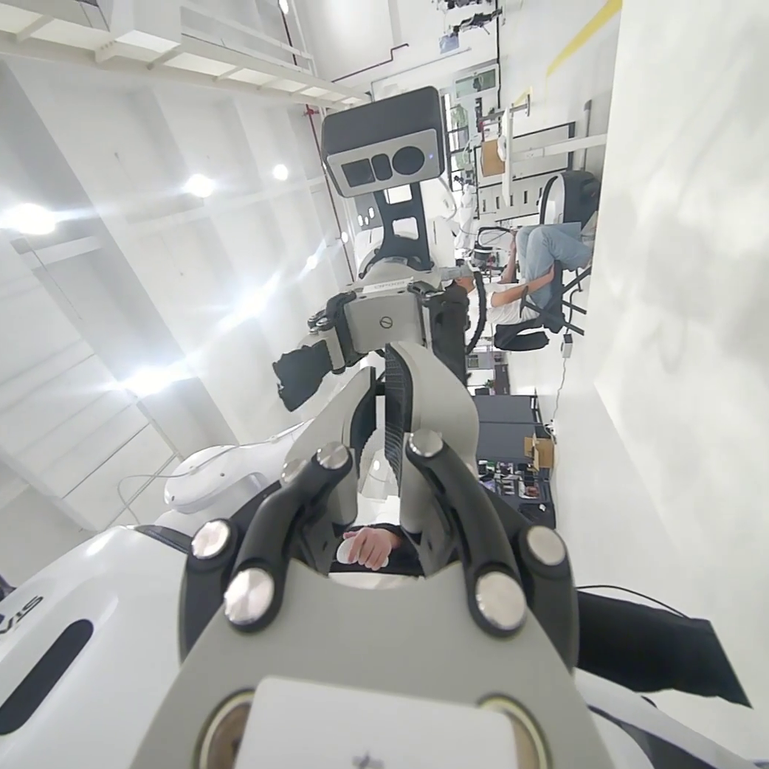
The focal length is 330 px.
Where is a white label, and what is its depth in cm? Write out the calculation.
Pixel: (305, 729)
Opposite edges: (246, 728), (511, 728)
Size in the image = 511 − 246 = 265 px
True size ≈ 3.7 cm
Depth = focal length × true size / size in the image = 330 × 3.7 / 265 = 4.6 cm
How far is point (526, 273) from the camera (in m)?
2.201
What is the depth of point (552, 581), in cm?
6.0
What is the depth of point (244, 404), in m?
4.672
